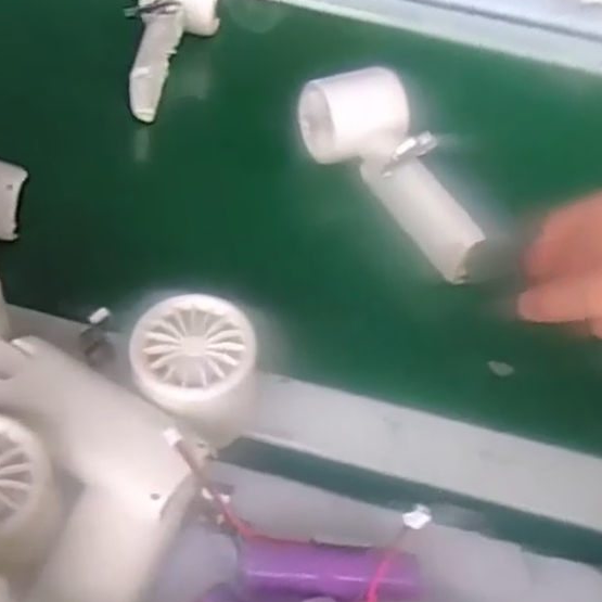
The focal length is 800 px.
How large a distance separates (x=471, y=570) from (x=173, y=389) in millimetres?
146

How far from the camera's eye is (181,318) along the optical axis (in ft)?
1.152

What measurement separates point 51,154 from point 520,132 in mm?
494

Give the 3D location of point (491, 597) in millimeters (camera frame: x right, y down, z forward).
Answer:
(79, 123, 333)

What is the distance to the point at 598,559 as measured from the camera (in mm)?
358

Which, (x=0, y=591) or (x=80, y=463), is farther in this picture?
(x=80, y=463)

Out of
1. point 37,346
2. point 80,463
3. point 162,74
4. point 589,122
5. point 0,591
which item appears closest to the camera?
point 0,591

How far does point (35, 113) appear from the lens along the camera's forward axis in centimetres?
81.0

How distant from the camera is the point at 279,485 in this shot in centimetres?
35.9

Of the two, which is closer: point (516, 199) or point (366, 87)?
point (366, 87)

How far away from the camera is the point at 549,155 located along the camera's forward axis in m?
0.859

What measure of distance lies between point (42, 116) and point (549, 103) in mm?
519

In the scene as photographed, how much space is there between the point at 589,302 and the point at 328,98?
0.742ft

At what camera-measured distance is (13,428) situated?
303 mm

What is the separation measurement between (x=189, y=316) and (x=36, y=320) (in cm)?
10.5

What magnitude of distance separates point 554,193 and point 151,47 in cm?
49.0

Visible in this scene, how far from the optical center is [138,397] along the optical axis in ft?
1.090

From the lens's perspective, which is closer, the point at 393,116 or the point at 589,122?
the point at 393,116

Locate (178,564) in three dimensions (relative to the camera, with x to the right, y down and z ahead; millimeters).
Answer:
(-50, 108, 324)

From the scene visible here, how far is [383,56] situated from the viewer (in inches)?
34.16

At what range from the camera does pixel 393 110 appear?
524 millimetres

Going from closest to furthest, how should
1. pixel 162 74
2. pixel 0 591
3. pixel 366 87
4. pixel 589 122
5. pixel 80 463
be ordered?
pixel 0 591 → pixel 80 463 → pixel 366 87 → pixel 162 74 → pixel 589 122

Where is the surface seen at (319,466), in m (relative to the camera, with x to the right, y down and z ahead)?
(0.009, 0.078, 0.375)
